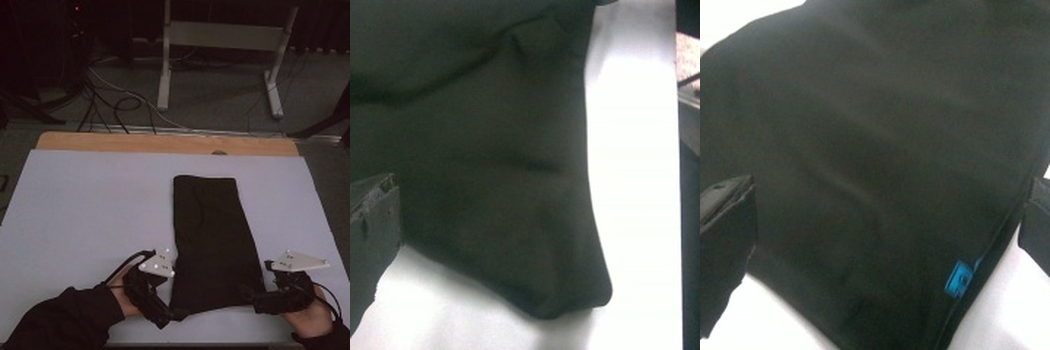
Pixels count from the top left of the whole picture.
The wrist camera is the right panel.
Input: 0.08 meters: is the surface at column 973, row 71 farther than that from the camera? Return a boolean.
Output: True
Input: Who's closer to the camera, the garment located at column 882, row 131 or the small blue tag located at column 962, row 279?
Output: small blue tag
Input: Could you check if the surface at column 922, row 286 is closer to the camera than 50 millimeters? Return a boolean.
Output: False
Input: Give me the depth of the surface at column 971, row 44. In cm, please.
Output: 20.2
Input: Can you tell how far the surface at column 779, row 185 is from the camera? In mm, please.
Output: 156
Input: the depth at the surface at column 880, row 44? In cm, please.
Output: 20.6
